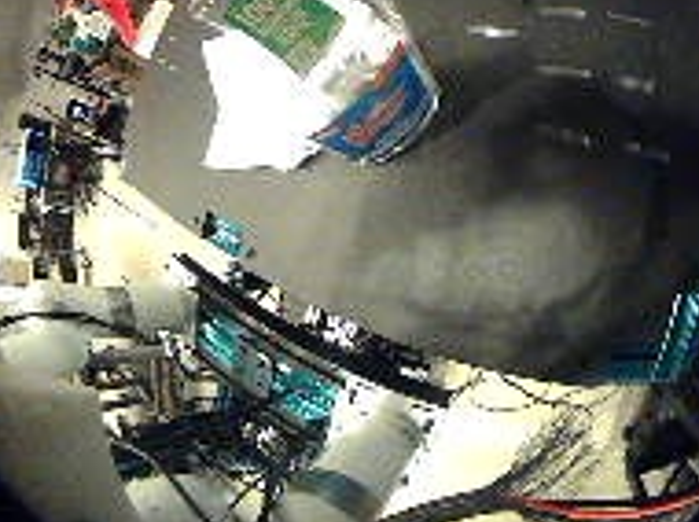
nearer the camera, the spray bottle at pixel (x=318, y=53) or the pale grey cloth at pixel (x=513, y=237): The spray bottle
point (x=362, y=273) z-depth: 278 millimeters
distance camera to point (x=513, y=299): 215 millimeters
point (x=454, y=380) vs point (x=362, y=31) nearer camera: Point (x=362, y=31)
